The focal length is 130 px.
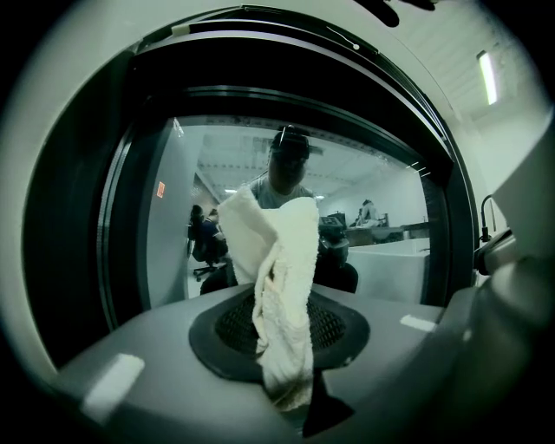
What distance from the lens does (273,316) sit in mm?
79

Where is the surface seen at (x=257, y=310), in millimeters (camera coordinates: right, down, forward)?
(-16, 68, 88)

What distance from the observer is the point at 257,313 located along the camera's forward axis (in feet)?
0.289

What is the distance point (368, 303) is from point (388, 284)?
622mm

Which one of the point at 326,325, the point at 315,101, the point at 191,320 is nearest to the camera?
the point at 191,320

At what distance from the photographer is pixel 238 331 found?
77 mm

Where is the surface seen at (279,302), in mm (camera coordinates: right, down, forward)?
(1, 52, 76)

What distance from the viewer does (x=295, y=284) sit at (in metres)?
0.082

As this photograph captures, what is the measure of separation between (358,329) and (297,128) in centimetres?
31.4

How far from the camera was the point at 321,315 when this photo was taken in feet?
0.244

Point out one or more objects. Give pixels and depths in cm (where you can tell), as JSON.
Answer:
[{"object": "cloth", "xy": [283, 287], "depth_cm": 7.9}, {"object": "glass", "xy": [174, 225]}]

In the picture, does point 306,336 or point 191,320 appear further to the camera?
point 306,336

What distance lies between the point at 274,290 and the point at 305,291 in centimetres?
2.2

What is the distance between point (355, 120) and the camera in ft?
0.646

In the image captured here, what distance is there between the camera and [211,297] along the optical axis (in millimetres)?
71

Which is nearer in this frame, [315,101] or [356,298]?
[356,298]

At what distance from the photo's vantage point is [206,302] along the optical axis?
6.5 centimetres
